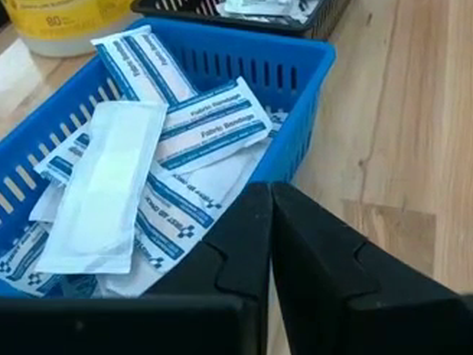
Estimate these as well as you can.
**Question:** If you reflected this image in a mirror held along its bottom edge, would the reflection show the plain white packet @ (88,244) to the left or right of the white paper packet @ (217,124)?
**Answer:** Left

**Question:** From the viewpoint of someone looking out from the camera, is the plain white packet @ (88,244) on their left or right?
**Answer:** Left

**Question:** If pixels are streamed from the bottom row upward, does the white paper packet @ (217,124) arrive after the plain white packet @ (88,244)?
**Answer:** Yes

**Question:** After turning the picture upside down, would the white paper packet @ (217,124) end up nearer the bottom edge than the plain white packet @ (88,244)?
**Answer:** Yes

